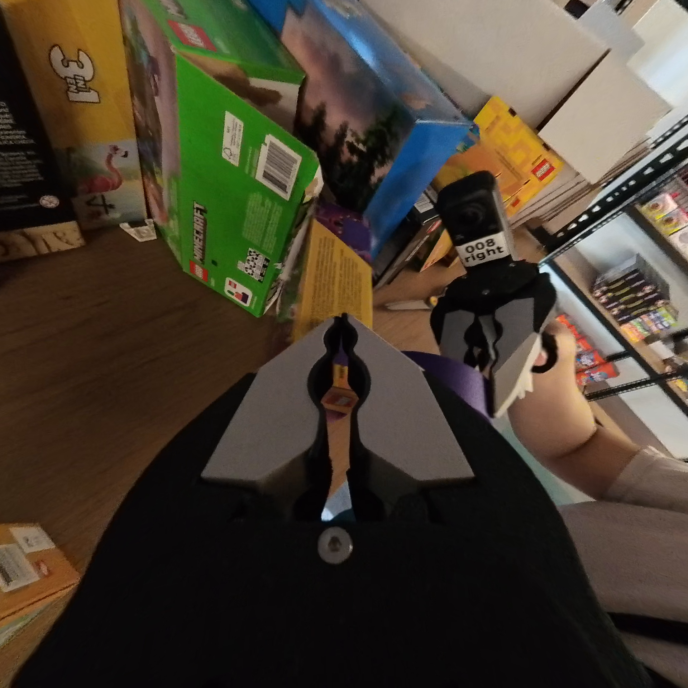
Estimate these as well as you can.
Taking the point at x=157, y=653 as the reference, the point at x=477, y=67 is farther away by 35.7cm.
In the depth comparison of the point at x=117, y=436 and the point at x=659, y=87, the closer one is the point at x=117, y=436.
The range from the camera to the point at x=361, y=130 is 20.1cm.
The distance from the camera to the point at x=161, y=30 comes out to 15.6cm.
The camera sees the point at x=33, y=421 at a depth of 20.3cm.
